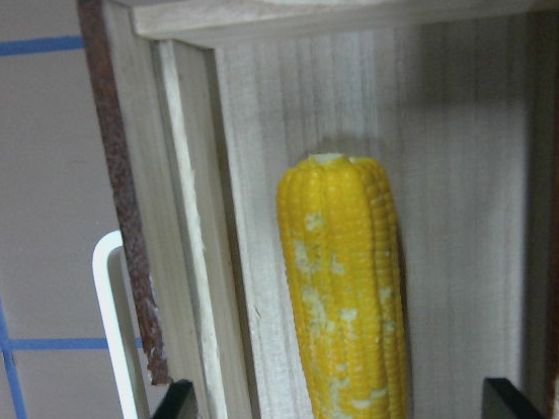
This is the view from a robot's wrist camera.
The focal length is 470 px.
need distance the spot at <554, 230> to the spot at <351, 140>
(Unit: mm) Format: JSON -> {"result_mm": 105}
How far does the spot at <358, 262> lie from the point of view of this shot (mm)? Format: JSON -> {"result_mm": 191}
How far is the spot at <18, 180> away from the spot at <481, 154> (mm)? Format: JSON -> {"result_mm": 344}
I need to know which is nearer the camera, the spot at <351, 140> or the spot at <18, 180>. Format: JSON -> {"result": "spot at <351, 140>"}
